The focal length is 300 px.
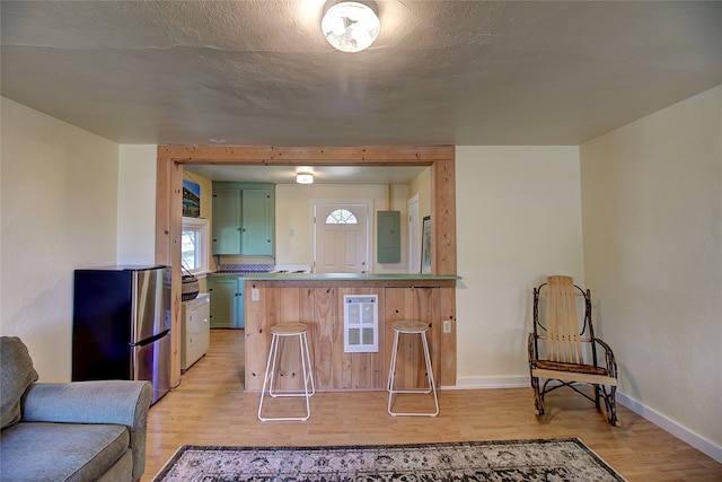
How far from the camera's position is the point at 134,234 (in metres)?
2.87

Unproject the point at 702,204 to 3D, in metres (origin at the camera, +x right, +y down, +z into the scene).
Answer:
(2.20, -0.23, 1.97)

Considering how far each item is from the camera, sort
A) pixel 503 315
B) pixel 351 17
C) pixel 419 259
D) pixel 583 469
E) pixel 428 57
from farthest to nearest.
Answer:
pixel 419 259 → pixel 503 315 → pixel 583 469 → pixel 428 57 → pixel 351 17

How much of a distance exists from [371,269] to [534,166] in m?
2.88

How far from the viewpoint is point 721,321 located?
1.87m

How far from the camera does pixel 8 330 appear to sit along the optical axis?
1.96 metres

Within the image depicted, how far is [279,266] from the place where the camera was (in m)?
5.13

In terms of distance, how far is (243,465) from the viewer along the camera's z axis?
6.07ft

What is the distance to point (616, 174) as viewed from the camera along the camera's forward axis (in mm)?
2566

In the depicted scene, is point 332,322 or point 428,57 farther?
point 332,322

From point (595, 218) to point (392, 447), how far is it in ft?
8.61

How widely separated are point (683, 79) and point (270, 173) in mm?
4026

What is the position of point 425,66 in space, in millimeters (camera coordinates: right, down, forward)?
(338, -910, 1587)

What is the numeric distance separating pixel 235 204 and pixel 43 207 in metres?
2.78

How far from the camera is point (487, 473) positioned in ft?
5.86

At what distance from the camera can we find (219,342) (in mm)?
4242

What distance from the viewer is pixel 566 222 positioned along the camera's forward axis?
2.97 m

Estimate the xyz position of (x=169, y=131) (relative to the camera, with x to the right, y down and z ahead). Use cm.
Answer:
(-159, -91, 253)

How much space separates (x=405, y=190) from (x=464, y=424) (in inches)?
143

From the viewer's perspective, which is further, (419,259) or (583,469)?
(419,259)

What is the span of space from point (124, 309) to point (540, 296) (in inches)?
142

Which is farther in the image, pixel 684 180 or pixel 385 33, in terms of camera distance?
pixel 684 180

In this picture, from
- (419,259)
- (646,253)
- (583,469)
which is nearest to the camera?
(583,469)
